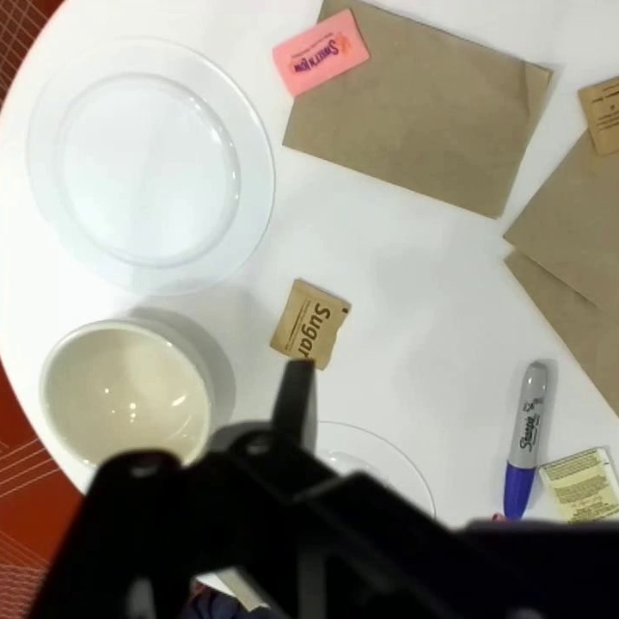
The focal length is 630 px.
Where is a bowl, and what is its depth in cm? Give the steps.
Position in the image: (125, 385)
Edges: (40, 396), (211, 388)
Size in pixels = √((211 - 40)² + (396 - 388)²) = 171 px
Real size ≈ 12.8 cm
Distance from the camera = focal length · real size / size in pixels = 630 · 12.8 / 171 = 47.2 cm
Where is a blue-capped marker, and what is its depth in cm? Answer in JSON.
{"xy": [535, 383], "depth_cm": 49.0}
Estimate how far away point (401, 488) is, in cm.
53.9
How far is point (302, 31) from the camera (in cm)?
42.9
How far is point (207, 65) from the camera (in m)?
0.438
